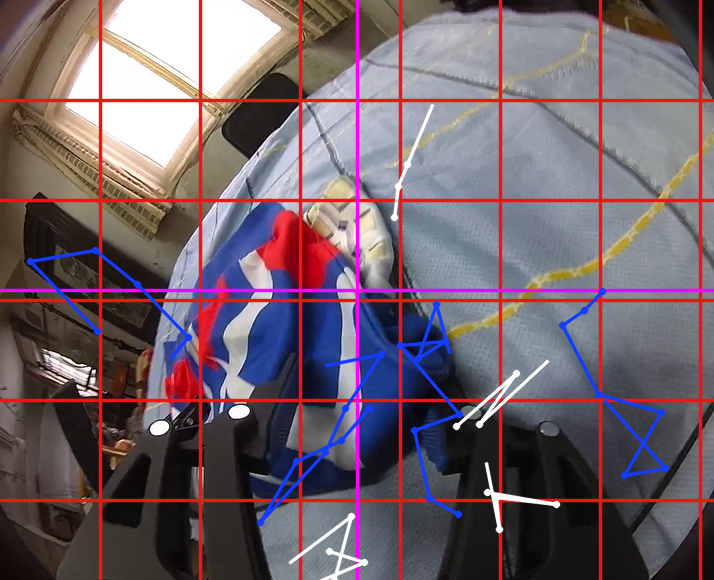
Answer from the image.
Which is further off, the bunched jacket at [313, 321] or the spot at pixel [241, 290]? the spot at pixel [241, 290]
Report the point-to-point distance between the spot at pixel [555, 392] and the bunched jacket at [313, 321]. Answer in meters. 0.108m
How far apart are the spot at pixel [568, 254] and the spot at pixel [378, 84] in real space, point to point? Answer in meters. 0.364m
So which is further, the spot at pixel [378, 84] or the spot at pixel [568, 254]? the spot at pixel [378, 84]
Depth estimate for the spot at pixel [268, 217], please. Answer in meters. 0.200m
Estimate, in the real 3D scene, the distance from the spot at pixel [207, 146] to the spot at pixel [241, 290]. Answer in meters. 1.354m
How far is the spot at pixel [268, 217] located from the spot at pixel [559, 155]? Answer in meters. 0.202m
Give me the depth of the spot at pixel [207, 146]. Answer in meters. 1.094m
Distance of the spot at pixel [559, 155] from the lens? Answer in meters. 0.103m
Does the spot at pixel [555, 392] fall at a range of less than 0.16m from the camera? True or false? true
